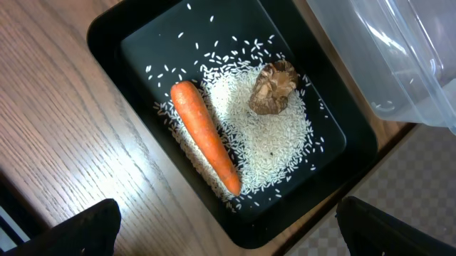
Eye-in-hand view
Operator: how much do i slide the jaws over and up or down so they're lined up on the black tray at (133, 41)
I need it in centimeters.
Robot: 10 centimeters to the left, then 5 centimeters up.
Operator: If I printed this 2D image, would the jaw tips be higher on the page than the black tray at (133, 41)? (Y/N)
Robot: N.
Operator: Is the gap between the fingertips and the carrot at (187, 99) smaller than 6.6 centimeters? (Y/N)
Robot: N.
